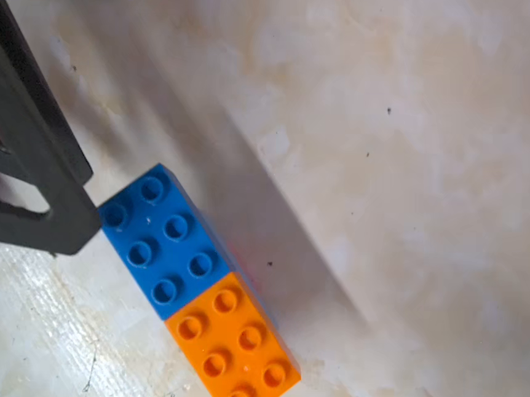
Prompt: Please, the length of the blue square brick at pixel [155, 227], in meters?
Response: Around 0.047 m, longest side.

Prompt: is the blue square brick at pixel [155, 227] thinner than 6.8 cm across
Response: yep

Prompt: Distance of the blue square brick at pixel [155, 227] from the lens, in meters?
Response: It's about 0.158 m away.

